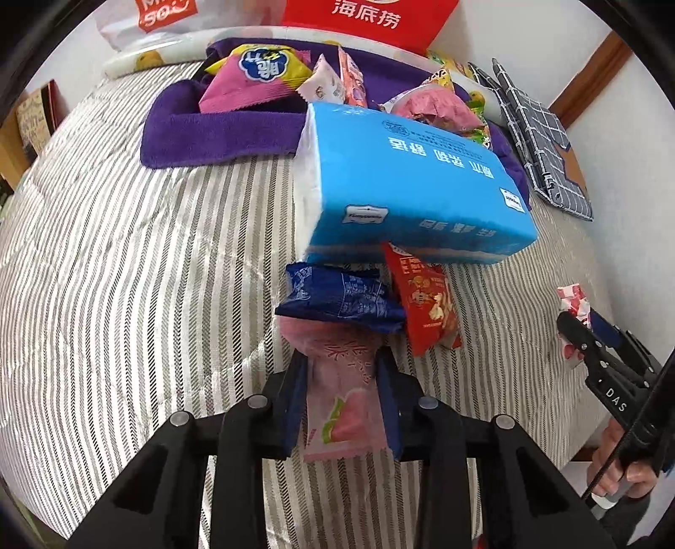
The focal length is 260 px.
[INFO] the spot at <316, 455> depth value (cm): 9.9
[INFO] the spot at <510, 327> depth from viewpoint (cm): 17.6
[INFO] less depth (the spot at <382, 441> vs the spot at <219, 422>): spot at <219, 422>
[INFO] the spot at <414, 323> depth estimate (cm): 10.9
